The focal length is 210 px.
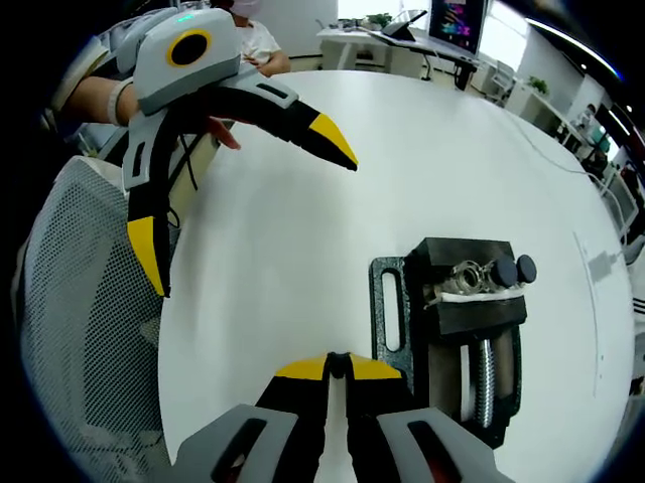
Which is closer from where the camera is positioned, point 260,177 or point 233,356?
point 233,356

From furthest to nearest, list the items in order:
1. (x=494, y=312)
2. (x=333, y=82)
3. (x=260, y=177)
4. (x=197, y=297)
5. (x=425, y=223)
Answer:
1. (x=333, y=82)
2. (x=260, y=177)
3. (x=425, y=223)
4. (x=197, y=297)
5. (x=494, y=312)

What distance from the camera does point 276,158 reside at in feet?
0.712

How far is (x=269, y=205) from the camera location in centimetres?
18.8

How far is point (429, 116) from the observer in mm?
275

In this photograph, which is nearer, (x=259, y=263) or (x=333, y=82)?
(x=259, y=263)

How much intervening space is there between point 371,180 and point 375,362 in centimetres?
16.6

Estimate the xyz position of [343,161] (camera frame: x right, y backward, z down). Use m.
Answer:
(0.007, -0.147, -0.070)

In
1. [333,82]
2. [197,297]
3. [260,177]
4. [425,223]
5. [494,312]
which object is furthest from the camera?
[333,82]

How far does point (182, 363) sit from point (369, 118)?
1.180ft

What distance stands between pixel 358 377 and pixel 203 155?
186.6cm

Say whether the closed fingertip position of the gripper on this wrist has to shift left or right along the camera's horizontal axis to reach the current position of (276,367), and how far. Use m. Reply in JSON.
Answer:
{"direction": "left", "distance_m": 0.044}

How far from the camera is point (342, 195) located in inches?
7.57

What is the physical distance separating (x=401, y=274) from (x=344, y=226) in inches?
2.41

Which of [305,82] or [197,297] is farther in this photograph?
[305,82]

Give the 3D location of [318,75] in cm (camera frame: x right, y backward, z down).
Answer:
(-3.3, -35.4, -40.6)

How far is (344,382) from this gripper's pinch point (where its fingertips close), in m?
0.024

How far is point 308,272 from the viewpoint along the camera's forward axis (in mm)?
161

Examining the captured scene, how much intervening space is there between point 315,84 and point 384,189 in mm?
322

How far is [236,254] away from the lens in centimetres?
16.7

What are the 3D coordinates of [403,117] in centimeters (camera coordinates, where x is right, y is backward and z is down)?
(10.7, -26.6, -21.4)

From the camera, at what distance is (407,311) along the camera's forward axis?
0.142 metres

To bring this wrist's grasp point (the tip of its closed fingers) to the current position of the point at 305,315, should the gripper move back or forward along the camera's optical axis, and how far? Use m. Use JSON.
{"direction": "forward", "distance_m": 0.021}

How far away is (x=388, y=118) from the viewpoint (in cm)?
26.0

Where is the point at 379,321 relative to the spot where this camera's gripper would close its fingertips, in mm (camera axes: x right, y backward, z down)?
(28, -15, -17)

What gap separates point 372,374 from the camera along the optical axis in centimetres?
8.6

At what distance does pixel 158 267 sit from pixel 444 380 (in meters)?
0.181
